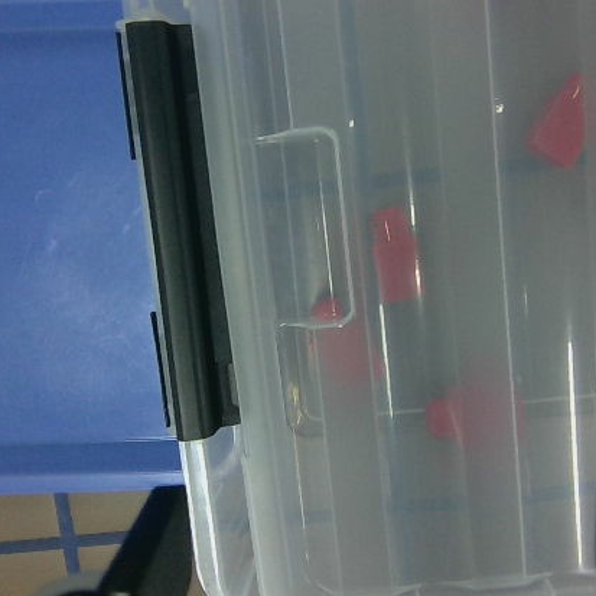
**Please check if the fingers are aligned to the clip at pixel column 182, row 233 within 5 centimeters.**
No.

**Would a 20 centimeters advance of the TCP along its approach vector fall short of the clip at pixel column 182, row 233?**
No.

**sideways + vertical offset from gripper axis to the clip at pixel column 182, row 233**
Left: 7.6 centimeters; up: 5.4 centimeters.

